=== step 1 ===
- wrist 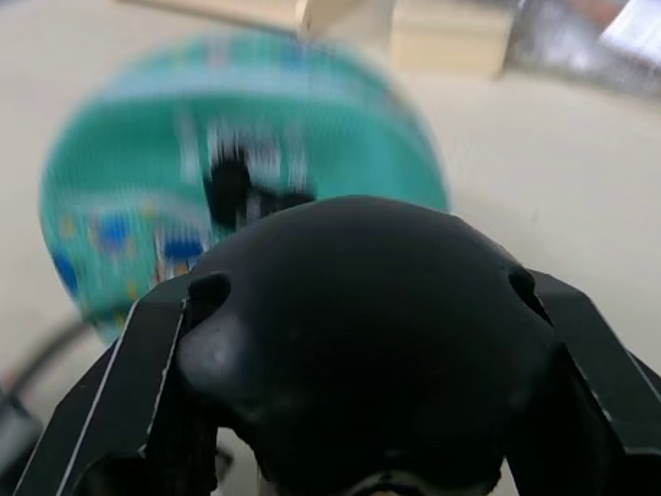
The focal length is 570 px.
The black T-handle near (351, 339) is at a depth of 6.0 centimeters.
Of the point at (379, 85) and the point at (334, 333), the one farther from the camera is the point at (379, 85).
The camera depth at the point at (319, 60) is 21.2 centimeters.
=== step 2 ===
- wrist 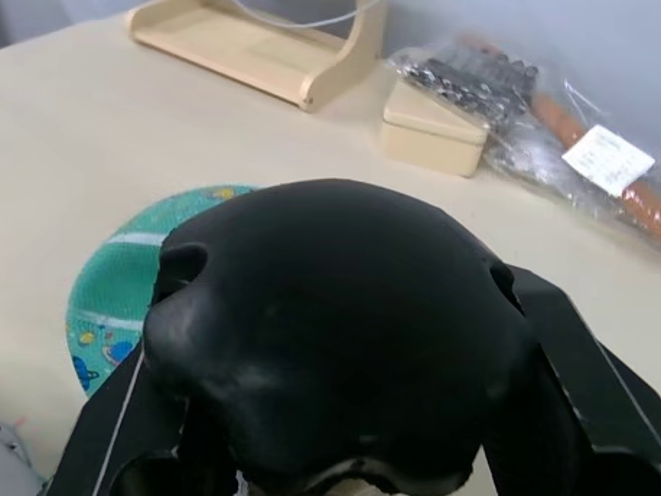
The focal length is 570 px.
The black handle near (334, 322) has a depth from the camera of 5.9 centimeters.
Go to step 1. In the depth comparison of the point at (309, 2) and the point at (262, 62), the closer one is the point at (262, 62).
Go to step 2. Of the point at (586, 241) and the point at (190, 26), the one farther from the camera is the point at (190, 26).
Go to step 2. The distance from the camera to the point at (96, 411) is 6.2 centimeters.
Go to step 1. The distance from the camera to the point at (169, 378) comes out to 6.3 centimeters.
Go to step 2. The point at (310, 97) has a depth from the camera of 62.1 centimeters.
